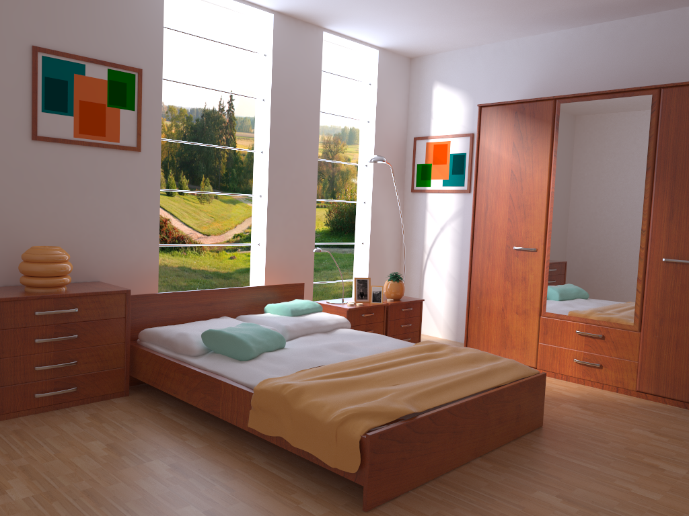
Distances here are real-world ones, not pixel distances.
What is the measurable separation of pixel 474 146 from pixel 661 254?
6.33ft

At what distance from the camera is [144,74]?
149 inches

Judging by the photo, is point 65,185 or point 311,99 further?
point 311,99

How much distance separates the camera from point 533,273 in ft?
14.2

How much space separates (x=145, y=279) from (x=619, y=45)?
12.2 ft

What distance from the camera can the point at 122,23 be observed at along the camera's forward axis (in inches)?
144

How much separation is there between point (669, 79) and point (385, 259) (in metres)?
2.70

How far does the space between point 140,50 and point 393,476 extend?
2.97 meters

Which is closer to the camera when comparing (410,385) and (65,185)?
(410,385)

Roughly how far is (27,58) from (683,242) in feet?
13.0

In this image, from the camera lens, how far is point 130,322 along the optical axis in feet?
11.2

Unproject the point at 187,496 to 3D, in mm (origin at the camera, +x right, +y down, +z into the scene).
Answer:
(-602, 914, 2287)

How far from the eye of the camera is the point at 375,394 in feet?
8.54

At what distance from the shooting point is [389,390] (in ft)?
8.70

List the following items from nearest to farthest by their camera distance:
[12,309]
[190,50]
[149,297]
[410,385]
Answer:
[410,385]
[12,309]
[149,297]
[190,50]

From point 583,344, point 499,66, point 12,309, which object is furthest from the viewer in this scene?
point 499,66

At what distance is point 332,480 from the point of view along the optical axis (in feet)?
8.13

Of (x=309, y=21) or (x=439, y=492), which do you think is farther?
(x=309, y=21)

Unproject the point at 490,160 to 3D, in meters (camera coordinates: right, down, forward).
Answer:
(1.11, -0.75, 4.56)

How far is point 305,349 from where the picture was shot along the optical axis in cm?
339

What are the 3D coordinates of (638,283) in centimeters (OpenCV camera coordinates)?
(189, 16, 383)

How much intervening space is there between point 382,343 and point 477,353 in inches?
24.4

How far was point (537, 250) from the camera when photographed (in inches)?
170
